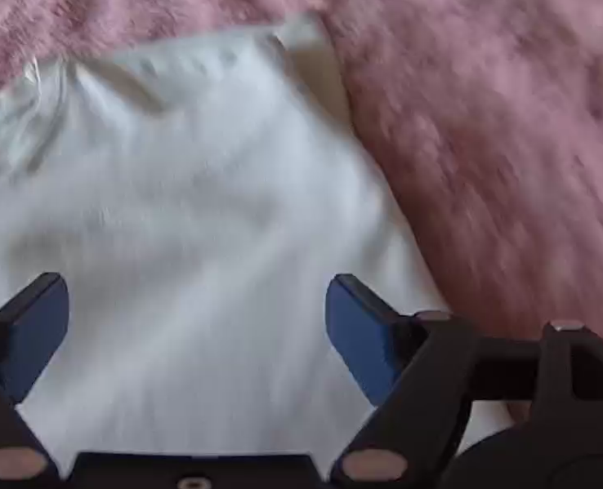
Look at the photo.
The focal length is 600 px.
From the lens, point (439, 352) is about 9 centimeters away.
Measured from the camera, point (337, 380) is 20 centimeters away.
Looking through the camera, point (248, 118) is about 29 centimeters away.
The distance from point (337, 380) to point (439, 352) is 11 centimeters.
